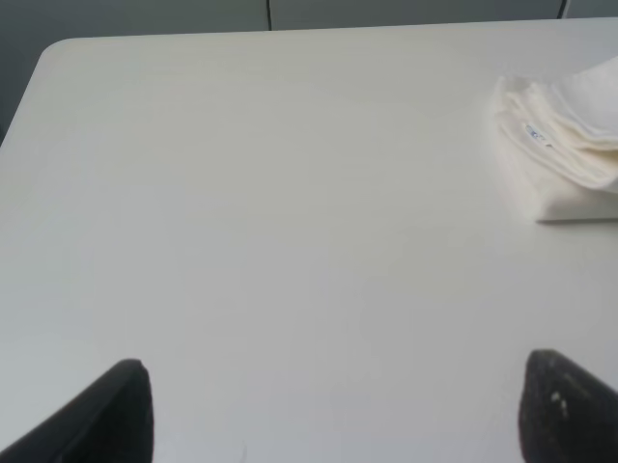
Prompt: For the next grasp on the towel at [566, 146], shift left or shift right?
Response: right

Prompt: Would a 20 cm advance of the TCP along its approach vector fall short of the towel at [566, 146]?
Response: yes

